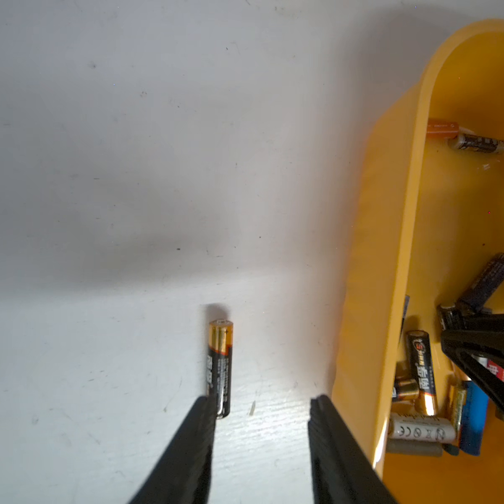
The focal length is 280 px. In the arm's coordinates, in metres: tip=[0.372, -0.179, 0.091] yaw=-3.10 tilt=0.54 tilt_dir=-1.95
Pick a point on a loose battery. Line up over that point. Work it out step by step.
Loose battery: at (220, 364)
Going straight down, the gripper lands at: (237, 345)
Error right in the image ≈ -0.009 m
Error up in the image ≈ -0.008 m
Image right, in the arm's axes = (cos(yaw), sin(yaw)) = (cos(-3.10), sin(-3.10)) = (-0.999, -0.042)
Image up, in the arm's axes = (-sin(yaw), cos(yaw)) = (0.042, -0.999)
Move = error right × image right + error up × image up = -0.009 × (-0.999, -0.042) + (-0.008) × (0.042, -0.999) = (0.009, 0.008) m
New position = tip + move = (0.372, -0.179) + (0.009, 0.008) = (0.381, -0.171) m
Distance to move = √(0.009² + 0.008²) = 0.012 m
Lined up before moving (within 0.02 m)? 0.012 < 0.02, so yes
